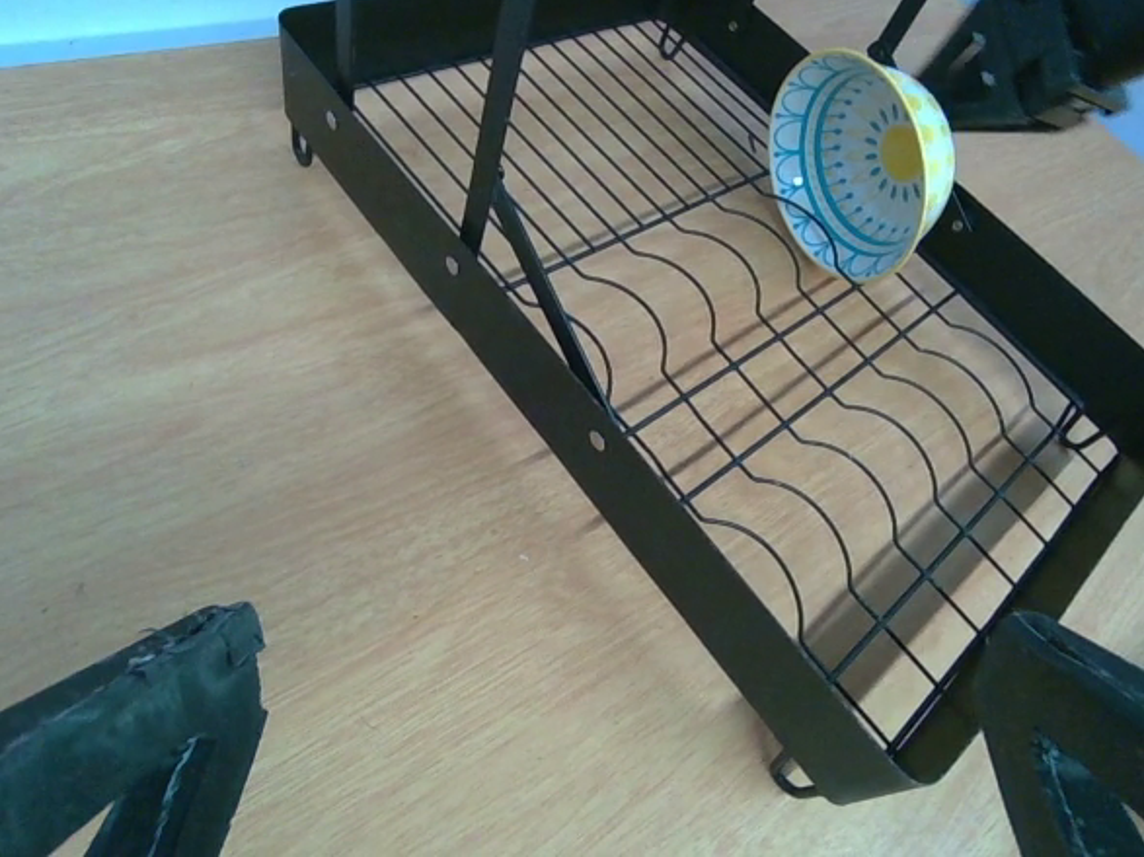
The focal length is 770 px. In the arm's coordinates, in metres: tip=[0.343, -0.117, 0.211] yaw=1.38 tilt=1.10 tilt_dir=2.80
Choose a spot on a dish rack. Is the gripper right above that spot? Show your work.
Dish rack: pixel (848, 472)
Where the gripper would land: (452, 827)
Error right in the picture ≈ 0.173 m
Error up in the picture ≈ 0.162 m
Picture right, in the arm's axes = (cos(yaw), sin(yaw)) = (cos(1.38), sin(1.38)) = (0.190, 0.982)
Picture up, in the arm's axes = (-sin(yaw), cos(yaw)) = (-0.982, 0.190)
Move = error right × picture right + error up × picture up = 0.173 × (0.190, 0.982) + 0.162 × (-0.982, 0.190) = (-0.126, 0.201) m
Target = tip + move = (0.343, -0.117) + (-0.126, 0.201) = (0.217, 0.084) m
Length of the move = √((-0.126)² + 0.201²) = 0.237 m
Lined up (within 0.02 m)? 0.237 ≥ 0.02, so no
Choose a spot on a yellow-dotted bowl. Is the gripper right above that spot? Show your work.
Yellow-dotted bowl: pixel (862, 150)
Where the gripper would land: (452, 827)
Error right in the picture ≈ 0.180 m
Error up in the picture ≈ 0.340 m
Picture right, in the arm's axes = (cos(yaw), sin(yaw)) = (cos(1.38), sin(1.38)) = (0.190, 0.982)
Picture up, in the arm's axes = (-sin(yaw), cos(yaw)) = (-0.982, 0.190)
Move = error right × picture right + error up × picture up = 0.180 × (0.190, 0.982) + 0.340 × (-0.982, 0.190) = (-0.300, 0.241) m
Target = tip + move = (0.343, -0.117) + (-0.300, 0.241) = (0.043, 0.124) m
Length of the move = √((-0.300)² + 0.241²) = 0.385 m
Lined up (within 0.02 m)? 0.385 ≥ 0.02, so no
